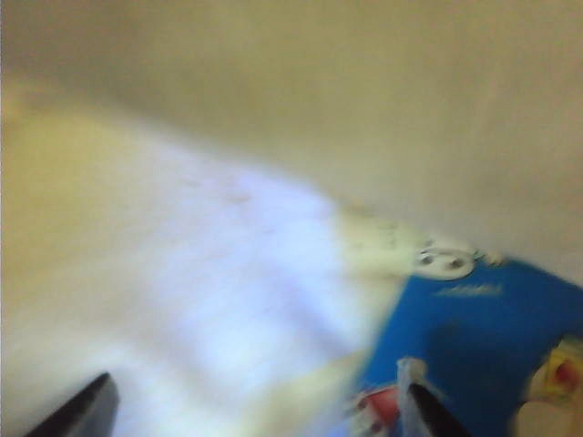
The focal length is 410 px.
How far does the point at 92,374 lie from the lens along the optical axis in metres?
0.189

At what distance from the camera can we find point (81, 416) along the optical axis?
0.263ft

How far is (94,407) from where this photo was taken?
84 mm

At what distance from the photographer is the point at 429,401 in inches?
3.40

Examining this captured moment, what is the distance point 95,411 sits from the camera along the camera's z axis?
0.278 feet

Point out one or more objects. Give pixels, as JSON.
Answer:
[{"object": "blue glasses case", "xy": [474, 338]}]

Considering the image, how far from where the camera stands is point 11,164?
27.6 centimetres

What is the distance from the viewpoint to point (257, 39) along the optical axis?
209mm
